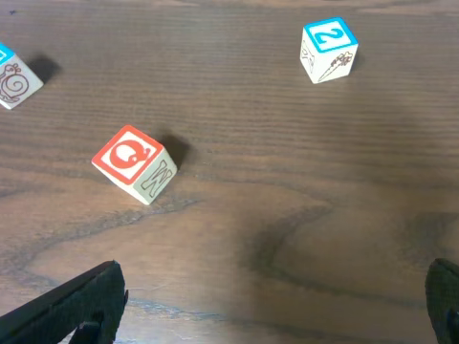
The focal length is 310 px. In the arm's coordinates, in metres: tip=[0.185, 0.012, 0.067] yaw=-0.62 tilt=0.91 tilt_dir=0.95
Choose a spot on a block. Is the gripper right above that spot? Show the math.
Block: at (134, 161)
Where the gripper would land: (271, 304)
Offset right in the picture ≈ -0.076 m
Offset up in the picture ≈ 0.070 m
Picture right, in the arm's axes = (cos(yaw), sin(yaw)) = (cos(-0.62), sin(-0.62)) = (0.814, -0.581)
Picture up, in the arm's axes = (-sin(yaw), cos(yaw)) = (0.581, 0.814)
Move = offset right · picture right + offset up · picture up = -0.076 · (0.814, -0.581) + 0.070 · (0.581, 0.814) = (-0.021, 0.101) m
New position = tip + move = (0.185, 0.012) + (-0.021, 0.101) = (0.164, 0.113) m
Distance to move = √((-0.021)² + 0.101²) = 0.103 m
Lined up (within 0.02 m)? 0.103 ≥ 0.02, so no
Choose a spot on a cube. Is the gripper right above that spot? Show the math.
Cube: at (329, 44)
Where the gripper would land: (271, 304)
Offset right in the picture ≈ 0.038 m
Offset up in the picture ≈ 0.159 m
Picture right, in the arm's axes = (cos(yaw), sin(yaw)) = (cos(-0.62), sin(-0.62)) = (0.814, -0.581)
Picture up, in the arm's axes = (-sin(yaw), cos(yaw)) = (0.581, 0.814)
Move = offset right · picture right + offset up · picture up = 0.038 · (0.814, -0.581) + 0.159 · (0.581, 0.814) = (0.123, 0.107) m
New position = tip + move = (0.185, 0.012) + (0.123, 0.107) = (0.308, 0.119) m
Distance to move = √(0.123² + 0.107²) = 0.163 m
Lined up (within 0.02 m)? 0.163 ≥ 0.02, so no
